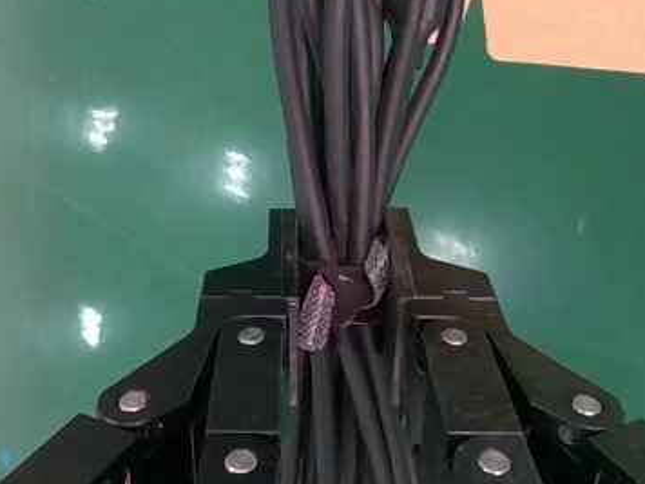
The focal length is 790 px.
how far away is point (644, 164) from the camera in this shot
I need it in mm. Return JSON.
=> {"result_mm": 476}
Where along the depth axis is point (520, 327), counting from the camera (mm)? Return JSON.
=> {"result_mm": 550}
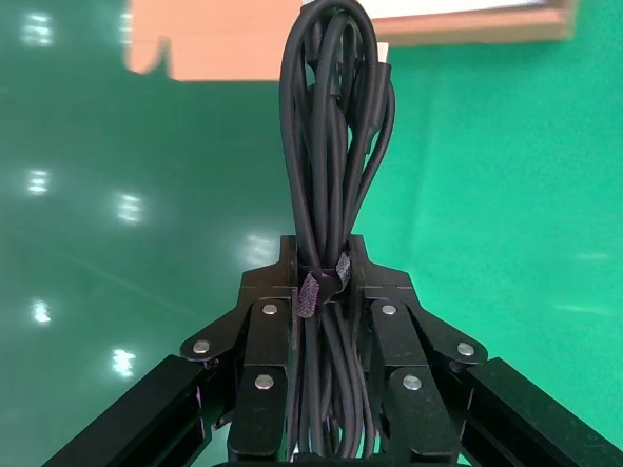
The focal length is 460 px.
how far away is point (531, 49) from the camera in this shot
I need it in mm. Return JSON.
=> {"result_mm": 333}
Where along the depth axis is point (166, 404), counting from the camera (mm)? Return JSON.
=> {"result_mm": 90}
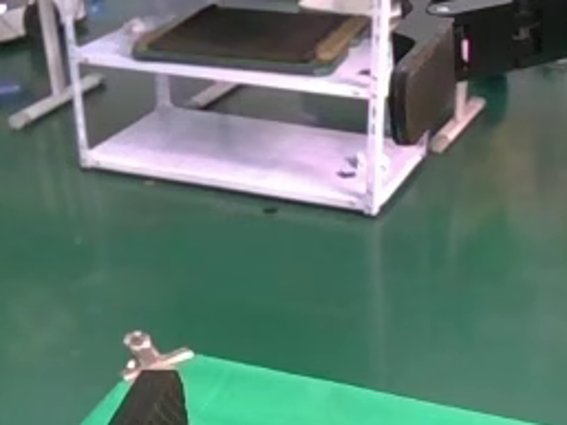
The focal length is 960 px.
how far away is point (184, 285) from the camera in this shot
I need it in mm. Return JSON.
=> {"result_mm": 2359}
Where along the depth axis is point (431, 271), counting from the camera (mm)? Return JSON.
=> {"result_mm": 2380}
